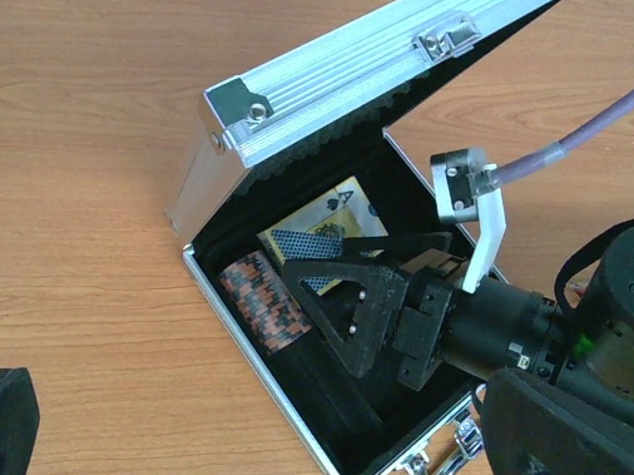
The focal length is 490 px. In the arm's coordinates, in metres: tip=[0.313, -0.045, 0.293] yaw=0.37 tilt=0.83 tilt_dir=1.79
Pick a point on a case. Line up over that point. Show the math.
Case: pixel (283, 130)
Where the gripper would land: (197, 415)
Error right in the image ≈ 0.016 m
Error up in the image ≈ 0.090 m
Image right, in the arm's axes = (cos(yaw), sin(yaw)) = (cos(0.37), sin(0.37)) = (0.932, 0.362)
Image up, in the arm's axes = (-sin(yaw), cos(yaw)) = (-0.362, 0.932)
Move = error right · image right + error up · image up = 0.016 · (0.932, 0.362) + 0.090 · (-0.362, 0.932) = (-0.018, 0.090) m
Goal = tip + move = (0.313, -0.045) + (-0.018, 0.090) = (0.295, 0.045) m
Distance to move = √((-0.018)² + 0.090²) = 0.092 m
Lined up before moving (within 0.02 m)? 0.092 ≥ 0.02, so no
